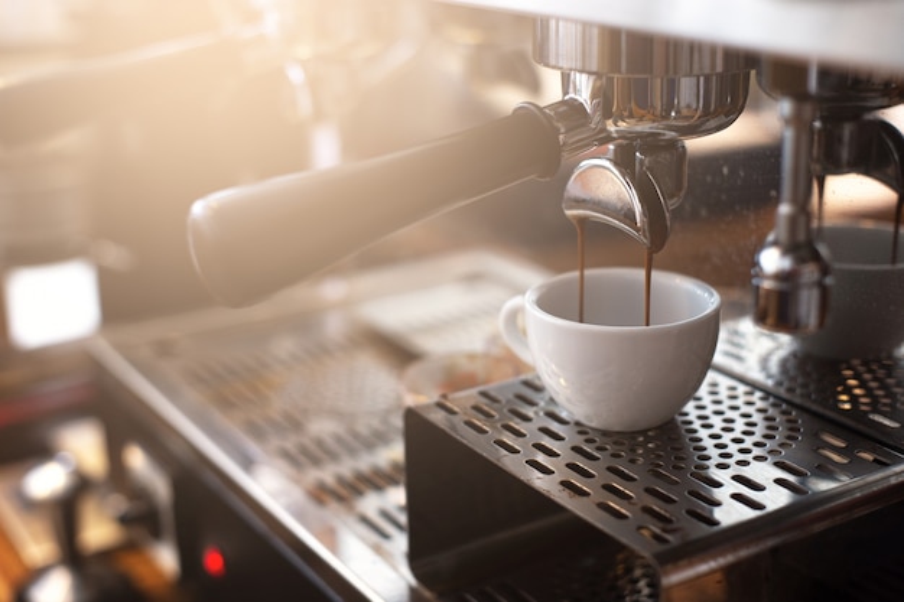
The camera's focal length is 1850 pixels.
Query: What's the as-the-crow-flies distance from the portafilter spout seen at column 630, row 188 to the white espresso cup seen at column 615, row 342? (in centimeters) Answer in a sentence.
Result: In the real scene, the portafilter spout seen at column 630, row 188 and the white espresso cup seen at column 615, row 342 are separated by 5.9 cm, point to point.
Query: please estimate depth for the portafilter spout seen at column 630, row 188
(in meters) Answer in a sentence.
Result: Measured from the camera, the portafilter spout seen at column 630, row 188 is 0.665 m away.
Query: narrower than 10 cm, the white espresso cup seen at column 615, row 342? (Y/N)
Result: Y.
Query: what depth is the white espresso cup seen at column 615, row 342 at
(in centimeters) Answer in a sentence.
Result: The range from the camera to the white espresso cup seen at column 615, row 342 is 68.5 cm.
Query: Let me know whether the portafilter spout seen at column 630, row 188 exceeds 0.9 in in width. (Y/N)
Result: Y.
